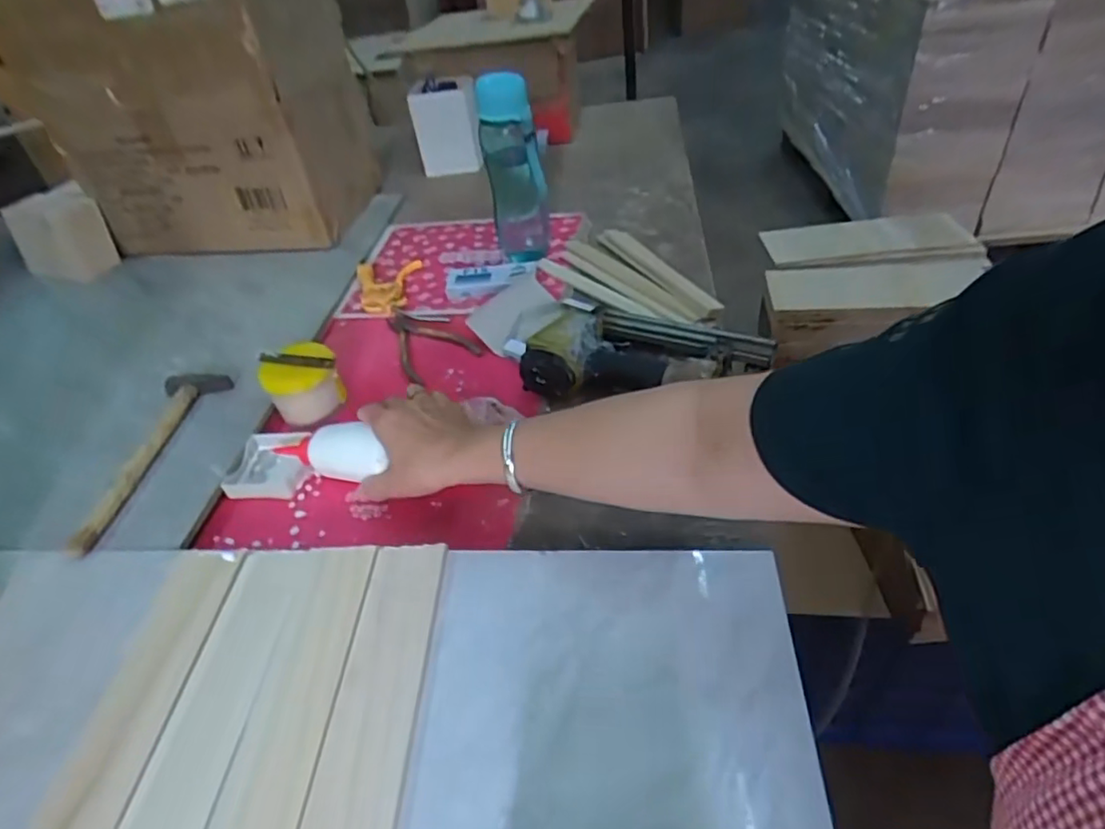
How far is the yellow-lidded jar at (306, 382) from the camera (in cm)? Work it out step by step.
Opposite edges: (288, 344), (315, 424)
Real size parallel to the image plane ≈ 9.4 cm
Size in pixels = √((315 − 288)² + (424 − 344)²) = 84 px
Focal length ≈ 620 px
Depth = focal length × real size ÷ size in pixels = 620 × 9.4 ÷ 84 = 69.4 cm
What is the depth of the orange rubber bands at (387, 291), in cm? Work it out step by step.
Opposite edges: (357, 267), (422, 267)
Real size parallel to the image plane ≈ 9.4 cm
Size in pixels = 422 − 357 = 65 px
Depth = focal length × real size ÷ size in pixels = 620 × 9.4 ÷ 65 = 89.7 cm
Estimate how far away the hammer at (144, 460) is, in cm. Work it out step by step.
Opposite edges: (221, 373), (68, 549)
Real size parallel to the image plane ≈ 24.3 cm
Size in pixels = √((221 − 68)² + (549 − 373)²) = 233 px
Depth = focal length × real size ÷ size in pixels = 620 × 24.3 ÷ 233 = 64.7 cm
